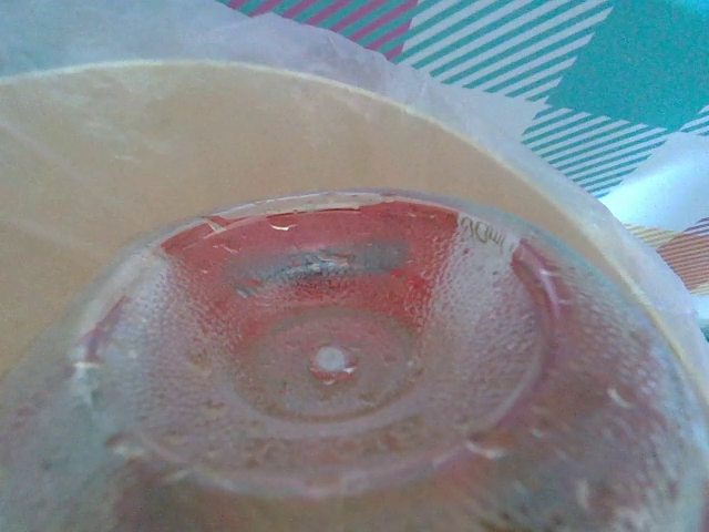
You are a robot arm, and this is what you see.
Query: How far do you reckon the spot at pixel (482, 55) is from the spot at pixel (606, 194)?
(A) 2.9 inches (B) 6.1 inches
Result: (B)
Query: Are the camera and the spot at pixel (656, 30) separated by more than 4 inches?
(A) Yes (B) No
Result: (A)
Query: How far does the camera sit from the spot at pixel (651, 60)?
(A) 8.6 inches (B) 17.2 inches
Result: (A)
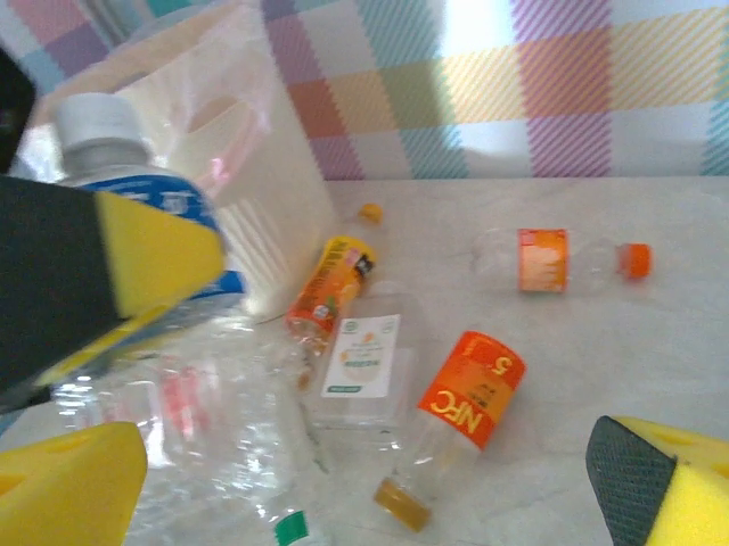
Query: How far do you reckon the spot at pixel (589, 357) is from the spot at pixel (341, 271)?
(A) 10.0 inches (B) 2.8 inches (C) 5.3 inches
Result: (A)
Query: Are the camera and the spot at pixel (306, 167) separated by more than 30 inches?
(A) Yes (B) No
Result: (B)
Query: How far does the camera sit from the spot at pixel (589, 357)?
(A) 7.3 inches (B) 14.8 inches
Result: (B)
